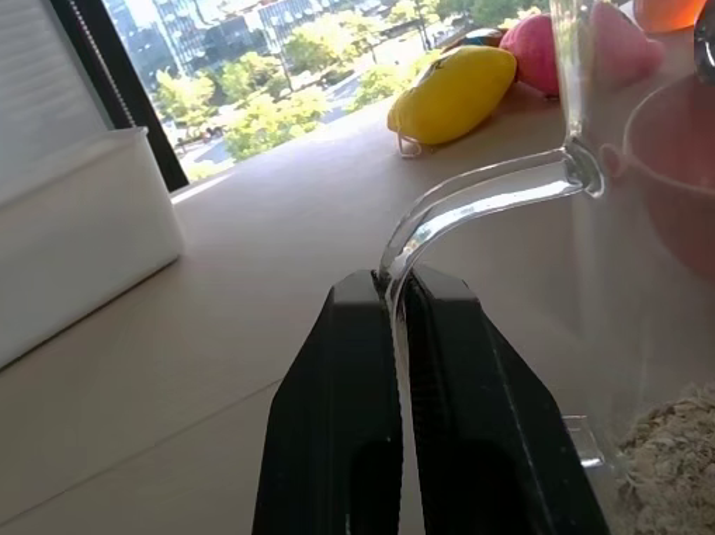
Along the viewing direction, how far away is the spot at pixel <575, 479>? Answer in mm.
The spot at pixel <575, 479> sits about 62 mm away.
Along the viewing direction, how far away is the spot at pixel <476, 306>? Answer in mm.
The spot at pixel <476, 306> sits about 79 mm away.
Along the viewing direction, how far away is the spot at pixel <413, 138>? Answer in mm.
The spot at pixel <413, 138> sits about 450 mm away.
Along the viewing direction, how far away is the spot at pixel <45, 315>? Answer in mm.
The spot at pixel <45, 315> sits about 357 mm away.
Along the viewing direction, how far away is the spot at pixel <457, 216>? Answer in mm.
The spot at pixel <457, 216> sits about 97 mm away.
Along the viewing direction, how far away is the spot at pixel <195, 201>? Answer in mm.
The spot at pixel <195, 201> sits about 579 mm away.
